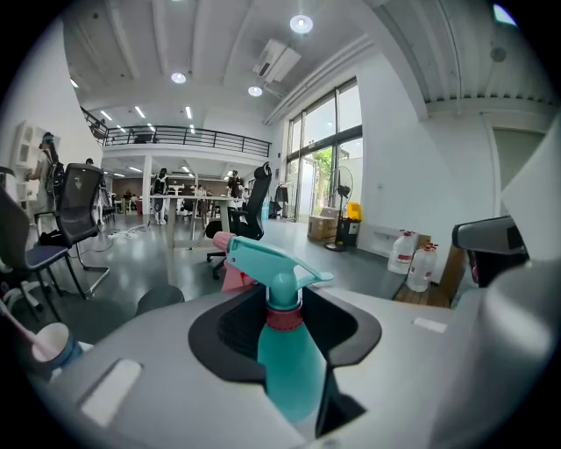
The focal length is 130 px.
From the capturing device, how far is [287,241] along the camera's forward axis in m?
2.51

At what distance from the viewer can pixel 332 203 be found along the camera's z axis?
3.48 m

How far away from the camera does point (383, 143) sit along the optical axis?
75.35 inches

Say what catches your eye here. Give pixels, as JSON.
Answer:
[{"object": "spray bottle", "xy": [282, 372]}]

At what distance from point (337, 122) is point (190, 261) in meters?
4.46

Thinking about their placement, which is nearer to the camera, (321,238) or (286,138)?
(321,238)

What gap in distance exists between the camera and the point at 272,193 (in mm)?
5803

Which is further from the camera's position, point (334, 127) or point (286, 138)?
point (286, 138)

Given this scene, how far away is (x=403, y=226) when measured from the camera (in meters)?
1.75

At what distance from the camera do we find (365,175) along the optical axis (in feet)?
7.58

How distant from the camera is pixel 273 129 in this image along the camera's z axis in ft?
18.87

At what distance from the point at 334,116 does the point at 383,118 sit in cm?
178.2

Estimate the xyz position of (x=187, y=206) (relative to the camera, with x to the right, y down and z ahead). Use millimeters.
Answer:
(-3282, -532, 3992)

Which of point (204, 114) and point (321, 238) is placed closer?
point (321, 238)

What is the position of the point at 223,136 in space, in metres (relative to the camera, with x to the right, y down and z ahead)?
(-2.535, -3.733, 4.914)

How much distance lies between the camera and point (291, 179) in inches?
201.96

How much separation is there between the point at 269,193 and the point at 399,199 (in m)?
4.99

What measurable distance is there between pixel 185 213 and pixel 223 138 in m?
3.56
